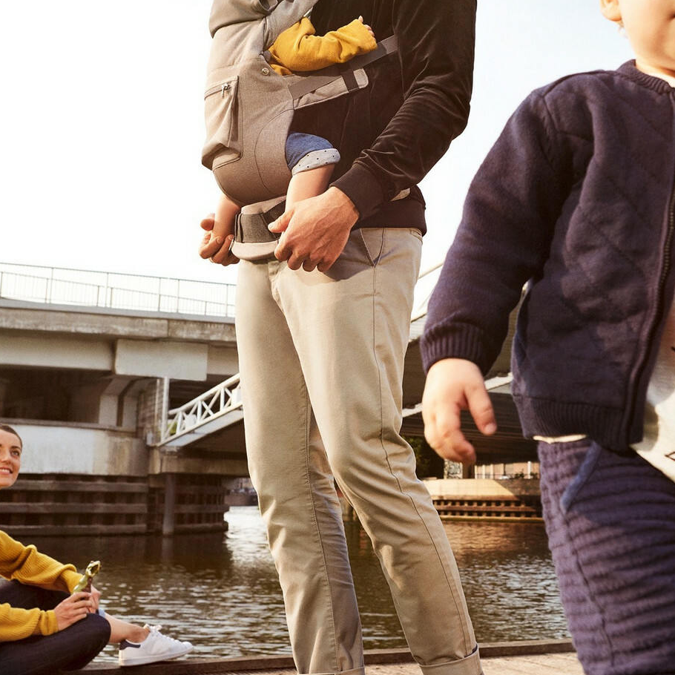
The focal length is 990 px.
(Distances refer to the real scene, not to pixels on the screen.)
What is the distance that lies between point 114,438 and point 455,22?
22.8 meters

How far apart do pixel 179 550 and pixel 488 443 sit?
1535cm

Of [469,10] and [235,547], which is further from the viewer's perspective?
[235,547]

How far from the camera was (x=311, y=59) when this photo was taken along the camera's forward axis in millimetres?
2432

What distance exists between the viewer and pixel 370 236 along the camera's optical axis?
7.95 ft

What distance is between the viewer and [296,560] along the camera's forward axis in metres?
2.60

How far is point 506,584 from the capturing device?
13.0 m

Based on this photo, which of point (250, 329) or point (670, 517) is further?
point (250, 329)

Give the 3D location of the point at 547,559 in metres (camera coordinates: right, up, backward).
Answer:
(3.88, -4.09, -18.13)

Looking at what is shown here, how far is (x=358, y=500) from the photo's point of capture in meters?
2.40

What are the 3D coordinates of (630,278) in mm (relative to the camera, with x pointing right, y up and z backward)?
(402, 81, -1338)

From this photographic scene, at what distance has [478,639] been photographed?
8322 millimetres

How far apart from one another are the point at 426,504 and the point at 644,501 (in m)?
1.24

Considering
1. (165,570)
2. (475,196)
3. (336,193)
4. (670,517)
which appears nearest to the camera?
(670,517)

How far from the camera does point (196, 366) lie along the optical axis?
26.0m

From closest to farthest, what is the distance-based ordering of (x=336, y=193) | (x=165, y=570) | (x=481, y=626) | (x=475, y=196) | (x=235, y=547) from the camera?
(x=475, y=196) < (x=336, y=193) < (x=481, y=626) < (x=165, y=570) < (x=235, y=547)

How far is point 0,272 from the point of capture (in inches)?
1016

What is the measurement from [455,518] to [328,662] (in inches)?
1378

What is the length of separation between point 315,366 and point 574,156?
1076 millimetres

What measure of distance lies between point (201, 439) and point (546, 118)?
23.5 metres

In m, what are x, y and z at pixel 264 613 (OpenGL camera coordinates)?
(-0.71, -2.70, -9.78)

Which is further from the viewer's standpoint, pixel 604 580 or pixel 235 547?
pixel 235 547

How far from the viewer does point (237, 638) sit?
8070mm
